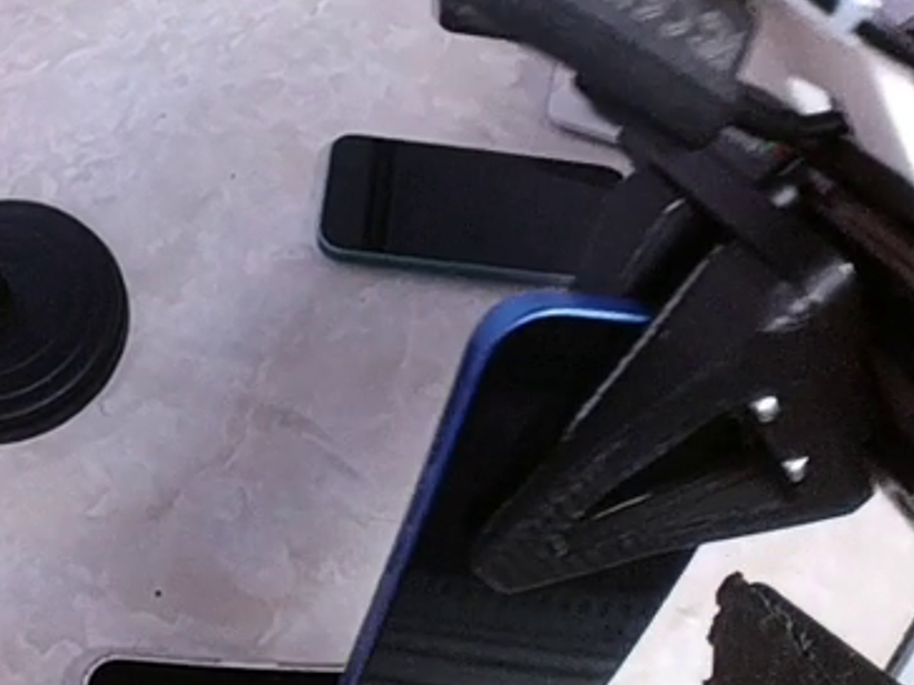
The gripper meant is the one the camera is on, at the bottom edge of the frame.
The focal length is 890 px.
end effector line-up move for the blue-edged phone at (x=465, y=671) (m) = 0.031 right, then 0.088 down
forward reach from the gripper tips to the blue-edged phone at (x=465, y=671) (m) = 0.057
